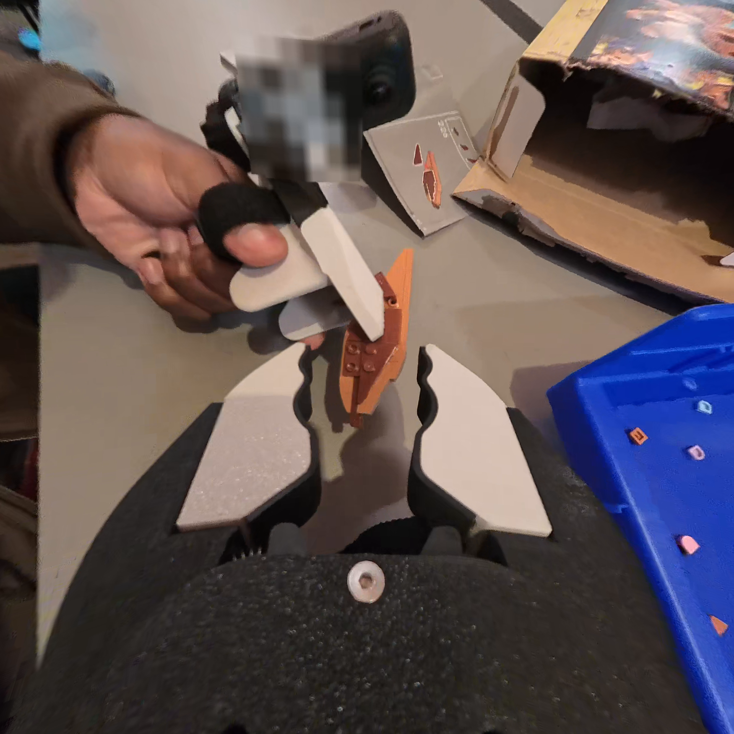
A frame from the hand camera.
Prompt: Given the surface at <455, 313> and the grey instruction sheet near <417, 174>, return the one closer to the camera.
Response: The surface at <455, 313>.

Prompt: What's the depth to the surface at <723, 186>? In cm, please.
Response: 29.9 cm.

Prompt: Report the depth value at the blue plastic bin near <595, 417>. In cm, please.
Response: 15.1 cm.

Prompt: Could you tell me how far apart the surface at <390, 489> and the grey instruction sheet near <417, 174> really are? In cm, please.
Response: 25.5 cm.

Prompt: What's the straight distance from the printed lid near <664, 44> over to the blue plastic bin near <595, 417>? In cm, please.
Response: 32.7 cm.

